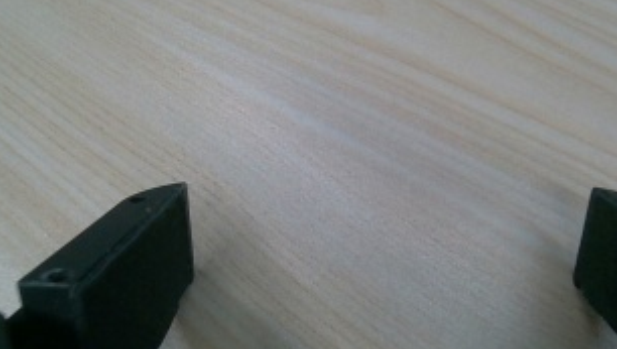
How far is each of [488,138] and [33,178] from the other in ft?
0.391

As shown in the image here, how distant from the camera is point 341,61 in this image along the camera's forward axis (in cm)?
13.0

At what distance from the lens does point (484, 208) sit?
0.345ft

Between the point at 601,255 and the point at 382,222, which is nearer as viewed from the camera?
the point at 601,255

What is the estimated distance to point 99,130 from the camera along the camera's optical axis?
12.3 centimetres

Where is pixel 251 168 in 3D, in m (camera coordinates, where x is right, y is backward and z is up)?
(-0.015, -0.114, 0.002)

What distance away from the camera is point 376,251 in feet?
0.334

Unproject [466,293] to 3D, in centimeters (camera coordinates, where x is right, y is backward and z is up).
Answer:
(3.6, -9.6, -2.7)

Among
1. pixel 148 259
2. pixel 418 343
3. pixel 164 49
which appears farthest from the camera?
pixel 164 49

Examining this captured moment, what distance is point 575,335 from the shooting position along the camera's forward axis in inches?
3.54

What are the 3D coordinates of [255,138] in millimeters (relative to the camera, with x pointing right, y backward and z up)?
(-14, -119, 10)

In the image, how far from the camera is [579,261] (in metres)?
0.090

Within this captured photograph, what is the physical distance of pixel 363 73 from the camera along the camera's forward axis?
127 mm

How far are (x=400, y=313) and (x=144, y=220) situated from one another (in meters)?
0.057

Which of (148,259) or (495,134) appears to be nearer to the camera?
(148,259)

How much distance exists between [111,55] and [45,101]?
0.023 metres

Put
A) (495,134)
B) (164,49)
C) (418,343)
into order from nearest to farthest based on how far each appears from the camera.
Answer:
(418,343) → (495,134) → (164,49)

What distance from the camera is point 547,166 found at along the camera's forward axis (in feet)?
0.359

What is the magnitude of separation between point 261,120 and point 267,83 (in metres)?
0.013

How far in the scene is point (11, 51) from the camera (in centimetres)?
13.8

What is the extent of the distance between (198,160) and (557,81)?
4.07 inches

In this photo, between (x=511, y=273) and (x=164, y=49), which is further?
(x=164, y=49)

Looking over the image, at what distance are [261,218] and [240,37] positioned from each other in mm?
61
